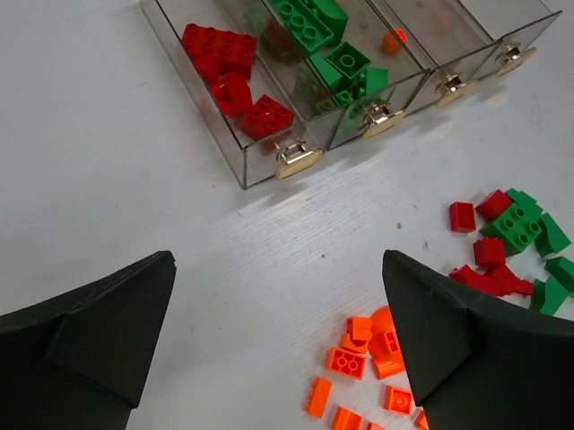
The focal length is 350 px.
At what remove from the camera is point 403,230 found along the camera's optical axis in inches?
11.44

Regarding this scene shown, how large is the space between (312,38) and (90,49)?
200mm

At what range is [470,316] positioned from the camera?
0.079 metres

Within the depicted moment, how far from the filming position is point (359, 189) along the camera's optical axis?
0.299 meters

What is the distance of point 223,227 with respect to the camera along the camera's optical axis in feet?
0.894

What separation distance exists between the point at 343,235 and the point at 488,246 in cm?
11.7

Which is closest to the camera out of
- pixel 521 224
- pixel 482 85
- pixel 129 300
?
pixel 129 300

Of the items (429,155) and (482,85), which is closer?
(429,155)

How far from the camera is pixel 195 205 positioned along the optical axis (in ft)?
0.904

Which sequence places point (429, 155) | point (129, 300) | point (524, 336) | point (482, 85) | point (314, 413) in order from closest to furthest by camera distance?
point (524, 336) < point (129, 300) < point (314, 413) < point (429, 155) < point (482, 85)

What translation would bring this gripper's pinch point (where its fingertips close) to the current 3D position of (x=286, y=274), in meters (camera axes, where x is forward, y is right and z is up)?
(0.117, 0.004, -0.025)

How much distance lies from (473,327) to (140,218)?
0.808 feet

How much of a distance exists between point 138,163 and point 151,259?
175 mm

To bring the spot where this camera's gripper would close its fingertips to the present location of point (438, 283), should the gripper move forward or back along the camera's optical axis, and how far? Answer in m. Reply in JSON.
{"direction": "back", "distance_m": 0.048}

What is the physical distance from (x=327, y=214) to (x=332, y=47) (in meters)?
0.171

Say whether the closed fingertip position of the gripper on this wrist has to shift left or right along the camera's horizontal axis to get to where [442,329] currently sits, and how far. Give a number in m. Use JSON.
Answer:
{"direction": "right", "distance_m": 0.046}

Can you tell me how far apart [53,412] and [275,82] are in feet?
0.988

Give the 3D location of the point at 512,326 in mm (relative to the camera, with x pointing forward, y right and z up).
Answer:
(67, 43, -20)

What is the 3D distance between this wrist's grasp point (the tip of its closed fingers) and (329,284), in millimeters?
128

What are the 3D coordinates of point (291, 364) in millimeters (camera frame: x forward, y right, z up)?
(246, 2, -101)

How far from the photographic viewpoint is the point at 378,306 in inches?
10.51

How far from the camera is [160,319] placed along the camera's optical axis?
0.449ft

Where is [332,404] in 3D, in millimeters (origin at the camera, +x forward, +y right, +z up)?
(240, 29, -127)

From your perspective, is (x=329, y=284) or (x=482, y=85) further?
(x=482, y=85)

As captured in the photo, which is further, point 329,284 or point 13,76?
point 13,76

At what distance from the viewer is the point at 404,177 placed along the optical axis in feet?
1.010

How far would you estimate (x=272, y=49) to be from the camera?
0.313m
